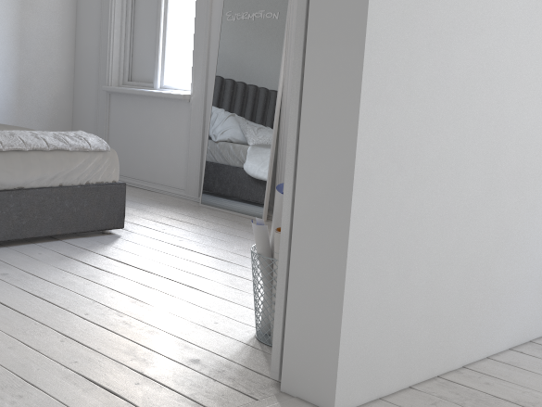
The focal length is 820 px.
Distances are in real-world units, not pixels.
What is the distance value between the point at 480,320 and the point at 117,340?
1.37m

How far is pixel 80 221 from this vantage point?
15.5ft

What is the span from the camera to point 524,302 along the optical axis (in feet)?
11.3

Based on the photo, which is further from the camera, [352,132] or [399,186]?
[399,186]

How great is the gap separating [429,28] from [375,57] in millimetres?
288

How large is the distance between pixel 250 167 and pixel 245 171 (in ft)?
0.18

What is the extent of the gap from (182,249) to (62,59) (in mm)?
3379

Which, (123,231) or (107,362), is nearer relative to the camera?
(107,362)

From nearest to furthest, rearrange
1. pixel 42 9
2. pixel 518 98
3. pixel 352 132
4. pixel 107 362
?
pixel 352 132 → pixel 107 362 → pixel 518 98 → pixel 42 9

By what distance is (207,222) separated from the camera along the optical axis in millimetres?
5525

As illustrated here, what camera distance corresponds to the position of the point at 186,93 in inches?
255

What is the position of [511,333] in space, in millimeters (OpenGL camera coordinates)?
(956, -516, -3391)

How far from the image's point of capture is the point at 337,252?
2.53m

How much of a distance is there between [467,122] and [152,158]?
4.19m

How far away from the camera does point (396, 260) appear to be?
8.88 feet

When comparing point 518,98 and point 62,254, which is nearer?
point 518,98

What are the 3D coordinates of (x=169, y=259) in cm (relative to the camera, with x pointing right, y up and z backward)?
(-55, -30, -443)

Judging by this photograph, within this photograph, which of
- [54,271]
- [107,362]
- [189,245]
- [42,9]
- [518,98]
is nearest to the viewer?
[107,362]

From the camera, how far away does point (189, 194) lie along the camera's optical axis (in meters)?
6.42

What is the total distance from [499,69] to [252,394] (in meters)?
1.44

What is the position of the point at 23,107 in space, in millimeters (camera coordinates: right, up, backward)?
(-2191, 853, -7114)

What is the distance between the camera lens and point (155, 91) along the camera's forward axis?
652cm

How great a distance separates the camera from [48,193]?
14.9 ft
